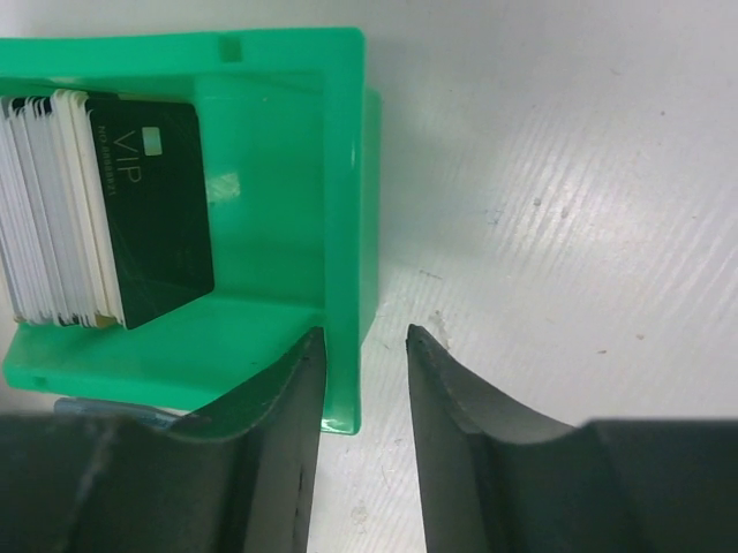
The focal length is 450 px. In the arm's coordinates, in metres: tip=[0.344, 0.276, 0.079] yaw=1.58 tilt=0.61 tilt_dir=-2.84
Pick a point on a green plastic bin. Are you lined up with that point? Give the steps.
Green plastic bin: at (343, 173)
Where the gripper would land if it went straight down: (366, 335)
Error right in the image ≈ -0.003 m
Error up in the image ≈ 0.053 m
Image right, in the arm's axes = (cos(yaw), sin(yaw)) = (cos(1.58), sin(1.58)) = (-0.009, 1.000)
Image up, in the arm's axes = (-sin(yaw), cos(yaw)) = (-1.000, -0.009)
Move = error right × image right + error up × image up = -0.003 × (-0.009, 1.000) + 0.053 × (-1.000, -0.009) = (-0.053, -0.003) m
Goal = tip + move = (0.344, 0.276) + (-0.053, -0.003) = (0.291, 0.273) m
Distance to move = √((-0.053)² + (-0.003)²) = 0.053 m
Lined up (within 0.02 m)? 0.053 ≥ 0.02, so no
